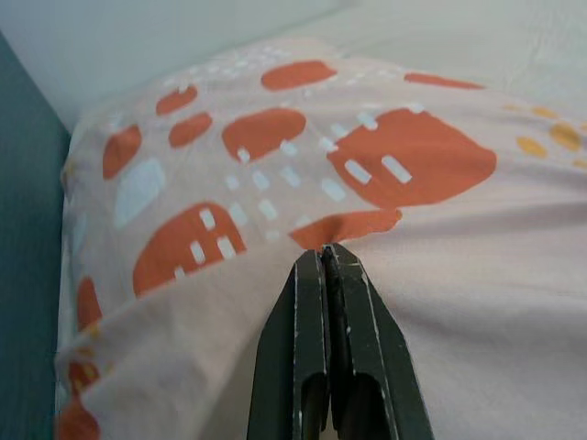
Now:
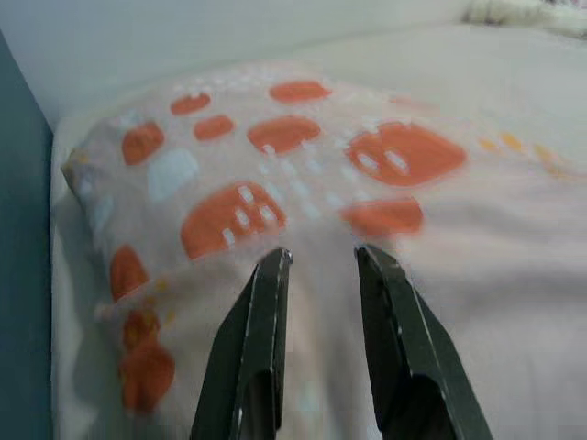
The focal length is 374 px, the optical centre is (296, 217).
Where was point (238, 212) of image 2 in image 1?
[194, 243]
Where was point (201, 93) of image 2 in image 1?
[189, 86]
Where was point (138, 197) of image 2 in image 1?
[105, 219]
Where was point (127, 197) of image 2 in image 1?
[96, 218]
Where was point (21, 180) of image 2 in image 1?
[22, 193]
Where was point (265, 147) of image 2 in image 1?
[240, 152]
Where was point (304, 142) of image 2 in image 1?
[284, 143]
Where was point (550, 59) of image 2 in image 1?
out of view
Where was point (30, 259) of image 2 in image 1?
[28, 279]
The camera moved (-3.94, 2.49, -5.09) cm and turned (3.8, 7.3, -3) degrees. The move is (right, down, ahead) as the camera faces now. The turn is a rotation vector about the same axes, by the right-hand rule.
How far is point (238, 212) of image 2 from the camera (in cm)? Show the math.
Same point in image 1: (194, 243)
Lens distortion: small
Corrected for the turn = (194, 243) rotated by (-3.8, -7.3, 3) degrees = (138, 263)
Parallax in x = 138 - 238 = -100 px
Pixels from centre = 138 - 296 = -158 px
Depth = (focal length * move right - pixels from centre * move ahead) / parallax = (374 * (-3.94) - (-158) * (-5.09)) / (-100) = (-1473.56 - 804.22) / (-100) = -2277.78 / (-100) = 22.8 cm
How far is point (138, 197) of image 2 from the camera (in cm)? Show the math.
Same point in image 1: (105, 219)
Lens distortion: small
Corrected for the turn = (105, 219) rotated by (-3.8, -7.3, 3) degrees = (39, 233)
Parallax in x = 39 - 138 = -99 px
Pixels from centre = 39 - 296 = -257 px
Depth = (focal length * move right - pixels from centre * move ahead) / parallax = (374 * (-3.94) - (-257) * (-5.09)) / (-99) = (-1473.56 - 1308.13) / (-99) = -2781.69 / (-99) = 28.1 cm
